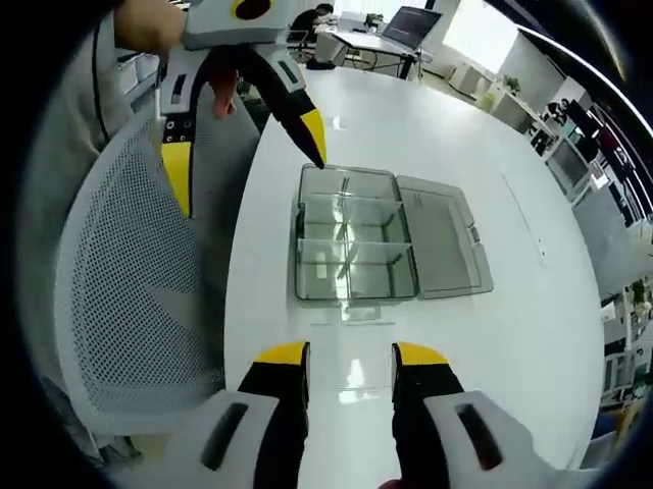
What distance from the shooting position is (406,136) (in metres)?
0.396

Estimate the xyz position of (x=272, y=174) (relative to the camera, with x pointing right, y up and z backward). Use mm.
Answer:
(-101, 106, -287)

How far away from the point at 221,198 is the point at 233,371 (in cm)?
22.4

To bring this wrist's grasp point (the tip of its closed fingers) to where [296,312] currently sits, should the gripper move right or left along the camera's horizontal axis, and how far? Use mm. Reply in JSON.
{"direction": "left", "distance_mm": 60}

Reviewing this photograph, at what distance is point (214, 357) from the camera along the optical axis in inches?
7.30

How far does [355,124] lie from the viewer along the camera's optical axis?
0.380 meters

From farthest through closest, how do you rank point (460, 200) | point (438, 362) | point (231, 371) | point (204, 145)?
point (460, 200) → point (204, 145) → point (231, 371) → point (438, 362)

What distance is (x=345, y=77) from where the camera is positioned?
513 millimetres

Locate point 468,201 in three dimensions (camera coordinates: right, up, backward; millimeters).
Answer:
(232, 86, -342)

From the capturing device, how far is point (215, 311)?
21.4 cm

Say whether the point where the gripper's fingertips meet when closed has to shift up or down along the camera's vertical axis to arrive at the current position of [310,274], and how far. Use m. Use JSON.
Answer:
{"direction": "up", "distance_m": 0.026}

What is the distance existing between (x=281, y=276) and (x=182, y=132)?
0.174 metres

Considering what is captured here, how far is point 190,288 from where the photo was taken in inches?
7.58

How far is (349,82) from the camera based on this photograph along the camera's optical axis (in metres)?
0.499

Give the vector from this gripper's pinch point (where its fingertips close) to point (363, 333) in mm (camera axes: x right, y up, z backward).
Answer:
(11, -35, -87)

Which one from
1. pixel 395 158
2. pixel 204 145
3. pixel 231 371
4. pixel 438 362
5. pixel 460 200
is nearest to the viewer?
pixel 438 362

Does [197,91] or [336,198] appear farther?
[336,198]

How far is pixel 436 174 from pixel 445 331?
0.272 metres

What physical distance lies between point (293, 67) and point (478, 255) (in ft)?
0.971

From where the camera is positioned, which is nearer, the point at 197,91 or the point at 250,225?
the point at 197,91

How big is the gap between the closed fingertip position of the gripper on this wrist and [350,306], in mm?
58

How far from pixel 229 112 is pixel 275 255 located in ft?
0.533

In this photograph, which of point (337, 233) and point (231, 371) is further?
point (337, 233)

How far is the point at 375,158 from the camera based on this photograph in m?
0.339

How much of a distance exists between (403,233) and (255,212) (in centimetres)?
18.3

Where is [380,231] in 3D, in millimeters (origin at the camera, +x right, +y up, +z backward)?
(47, 21, -273)

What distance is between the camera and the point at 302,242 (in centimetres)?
19.6
